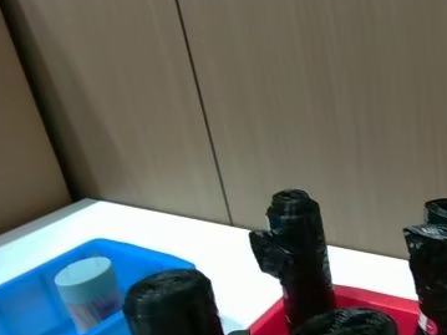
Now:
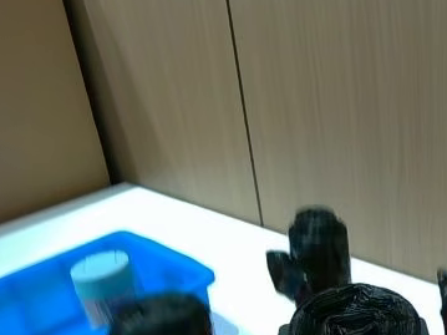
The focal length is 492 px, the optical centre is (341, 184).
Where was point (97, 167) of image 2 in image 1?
[56, 185]
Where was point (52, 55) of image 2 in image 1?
[0, 76]
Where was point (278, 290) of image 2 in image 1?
[262, 268]
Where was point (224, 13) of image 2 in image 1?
[177, 22]
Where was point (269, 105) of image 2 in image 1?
[229, 107]
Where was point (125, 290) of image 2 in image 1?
[109, 293]
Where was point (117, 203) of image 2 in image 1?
[83, 218]
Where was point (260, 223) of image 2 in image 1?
[230, 222]
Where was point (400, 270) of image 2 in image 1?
[367, 250]
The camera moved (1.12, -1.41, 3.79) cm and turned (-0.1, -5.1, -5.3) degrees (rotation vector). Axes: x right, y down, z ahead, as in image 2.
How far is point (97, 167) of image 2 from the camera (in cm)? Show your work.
Same point in image 1: (56, 185)
Lens distortion: small
Corrected for the turn = (56, 185) rotated by (0.1, 5.1, 5.3) degrees = (113, 161)
Parallax in x = 113 - 97 = 16 px
Pixels from centre = 113 - 341 = -228 px
Depth = (focal length * move right - pixels from centre * move ahead) / parallax = (492 * 1.12 - (-228) * 3.79) / 16 = (551.04 - (-864.12)) / 16 = 1415.16 / 16 = 88.4 cm
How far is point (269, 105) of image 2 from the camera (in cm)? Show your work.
Same point in image 1: (229, 107)
Lens distortion: small
Corrected for the turn = (229, 107) rotated by (0.1, 5.1, 5.3) degrees = (282, 99)
Parallax in x = 282 - 269 = 13 px
Pixels from centre = 282 - 341 = -59 px
Depth = (focal length * move right - pixels from centre * move ahead) / parallax = (492 * 1.12 - (-59) * 3.79) / 13 = (551.04 - (-223.61)) / 13 = 774.65 / 13 = 59.6 cm
